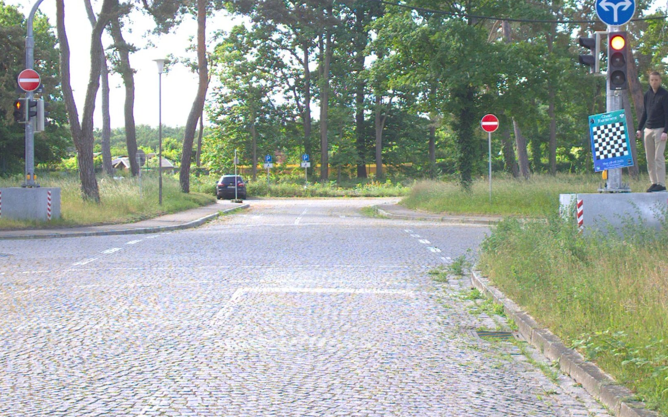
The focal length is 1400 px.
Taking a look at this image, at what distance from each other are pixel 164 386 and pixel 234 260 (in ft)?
44.9

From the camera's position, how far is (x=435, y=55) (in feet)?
164

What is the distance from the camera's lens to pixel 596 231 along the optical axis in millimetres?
20256

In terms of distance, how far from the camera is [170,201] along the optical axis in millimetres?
50485

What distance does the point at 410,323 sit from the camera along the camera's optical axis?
46.3 feet

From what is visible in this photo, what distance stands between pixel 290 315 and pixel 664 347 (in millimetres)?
5244

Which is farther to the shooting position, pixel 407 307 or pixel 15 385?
pixel 407 307

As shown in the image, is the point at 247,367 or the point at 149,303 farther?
the point at 149,303

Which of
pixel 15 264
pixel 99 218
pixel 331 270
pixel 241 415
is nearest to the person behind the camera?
pixel 241 415

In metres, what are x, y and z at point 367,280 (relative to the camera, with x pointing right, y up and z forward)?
(0.47, -1.00, 19.41)

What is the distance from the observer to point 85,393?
9653 millimetres

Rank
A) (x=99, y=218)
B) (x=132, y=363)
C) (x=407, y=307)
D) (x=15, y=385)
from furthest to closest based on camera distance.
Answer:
(x=99, y=218)
(x=407, y=307)
(x=132, y=363)
(x=15, y=385)

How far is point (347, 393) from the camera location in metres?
9.68

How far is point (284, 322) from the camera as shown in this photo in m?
14.0

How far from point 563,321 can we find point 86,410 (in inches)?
225

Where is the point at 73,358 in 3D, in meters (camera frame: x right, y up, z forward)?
(-2.13, -1.22, 11.47)

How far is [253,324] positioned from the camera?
44.9ft

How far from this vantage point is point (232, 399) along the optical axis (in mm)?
9313

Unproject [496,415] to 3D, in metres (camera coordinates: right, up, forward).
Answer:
(1.04, -1.32, 9.00)

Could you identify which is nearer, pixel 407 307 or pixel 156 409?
pixel 156 409

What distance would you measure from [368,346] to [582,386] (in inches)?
85.6

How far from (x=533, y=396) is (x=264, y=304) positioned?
6249mm

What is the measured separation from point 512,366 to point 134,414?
3884 mm
